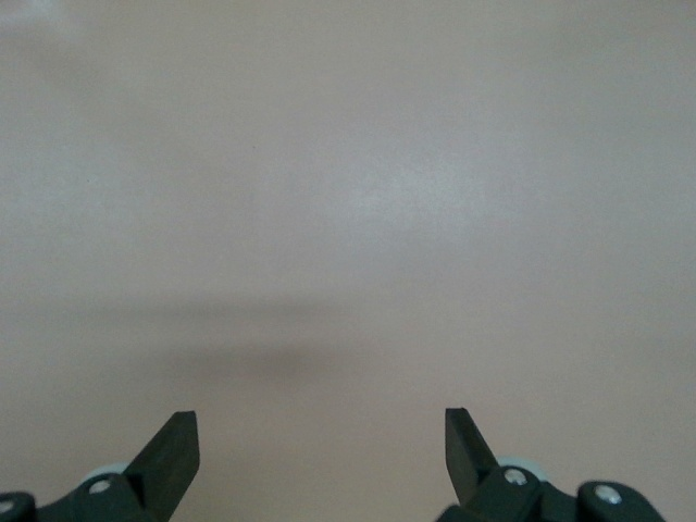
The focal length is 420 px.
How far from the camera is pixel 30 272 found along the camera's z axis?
24.24 inches

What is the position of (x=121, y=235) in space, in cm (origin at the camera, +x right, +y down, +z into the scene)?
(-33.7, -4.0, 61.4)

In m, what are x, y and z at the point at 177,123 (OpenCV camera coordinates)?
(-0.250, -0.202, 0.605)

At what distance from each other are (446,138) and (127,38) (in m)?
0.48

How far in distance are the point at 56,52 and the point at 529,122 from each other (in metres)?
0.69

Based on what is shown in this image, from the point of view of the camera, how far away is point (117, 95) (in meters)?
0.60

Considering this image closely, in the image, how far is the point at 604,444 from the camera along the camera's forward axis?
64.2 cm

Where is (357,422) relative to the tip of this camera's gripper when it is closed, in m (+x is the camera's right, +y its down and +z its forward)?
(0.021, 0.182, 0.472)

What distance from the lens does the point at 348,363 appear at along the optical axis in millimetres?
630

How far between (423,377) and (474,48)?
0.49m

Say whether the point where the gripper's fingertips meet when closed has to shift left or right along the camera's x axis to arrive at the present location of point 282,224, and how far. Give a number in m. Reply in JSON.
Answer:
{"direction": "left", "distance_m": 0.089}

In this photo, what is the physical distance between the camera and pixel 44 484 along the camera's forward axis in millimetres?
635

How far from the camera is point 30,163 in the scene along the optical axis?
607mm

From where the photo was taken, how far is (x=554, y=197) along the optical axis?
618mm

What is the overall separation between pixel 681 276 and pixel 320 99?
0.60 m

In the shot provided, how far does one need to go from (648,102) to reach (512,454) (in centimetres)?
56.2

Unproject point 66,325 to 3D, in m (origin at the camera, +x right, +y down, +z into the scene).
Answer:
(-0.423, 0.094, 0.621)

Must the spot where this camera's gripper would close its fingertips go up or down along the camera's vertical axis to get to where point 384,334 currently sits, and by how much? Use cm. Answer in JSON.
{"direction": "down", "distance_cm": 4.7}

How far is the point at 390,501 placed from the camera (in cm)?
64.4

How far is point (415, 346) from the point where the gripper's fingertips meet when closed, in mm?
483

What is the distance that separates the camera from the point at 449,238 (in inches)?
24.42

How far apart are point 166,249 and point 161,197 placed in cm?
7.6
